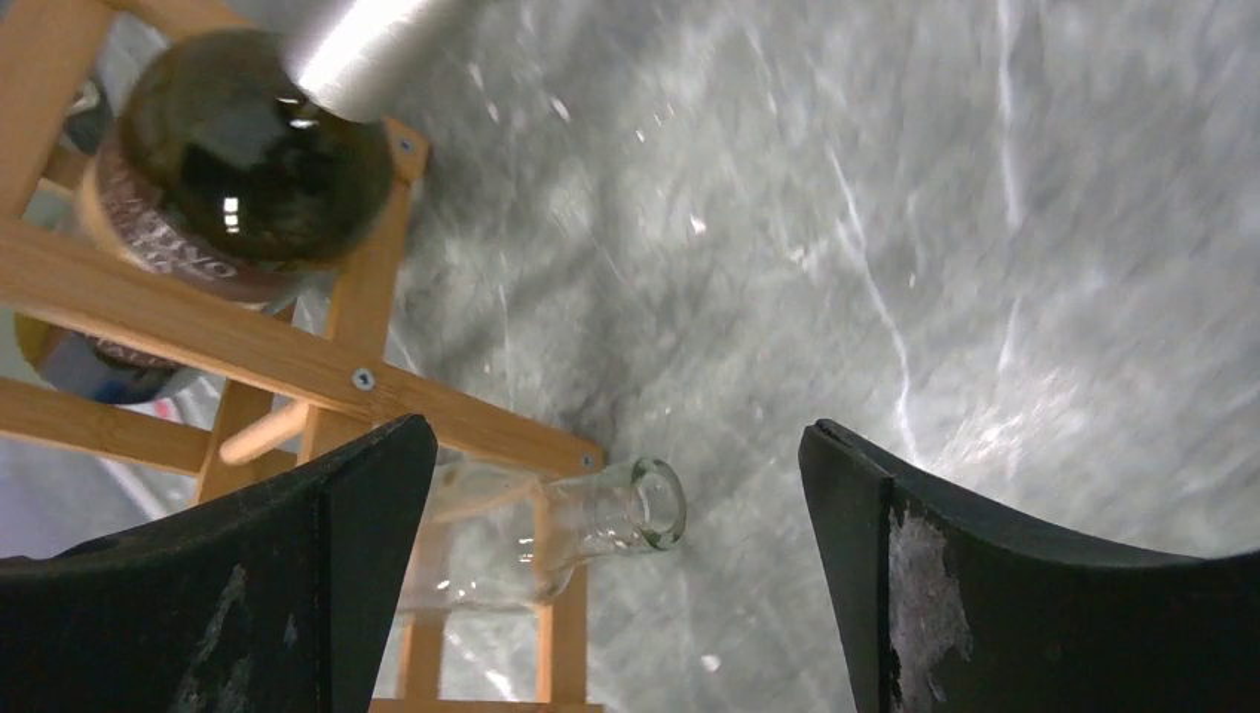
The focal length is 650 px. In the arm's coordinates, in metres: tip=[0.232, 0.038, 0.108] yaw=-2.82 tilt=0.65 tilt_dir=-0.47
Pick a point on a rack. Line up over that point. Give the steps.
Rack: pixel (67, 282)
Spot straight below the gripper: (760, 303)
Offset right in the image ≈ -0.131 m
Offset up in the image ≈ 0.030 m
Image right, in the arm's axes = (cos(yaw), sin(yaw)) = (cos(-2.82), sin(-2.82)) = (-0.949, -0.316)
Image up, in the arm's axes = (-sin(yaw), cos(yaw)) = (0.316, -0.949)
Move = offset right × image right + offset up × image up = -0.131 × (-0.949, -0.316) + 0.030 × (0.316, -0.949) = (0.134, 0.013) m
New position = tip + move = (0.232, 0.038) + (0.134, 0.013) = (0.366, 0.051) m
Distance to move = √(0.134² + 0.013²) = 0.135 m
Lined up already (within 0.02 m)? 0.135 ≥ 0.02, so no
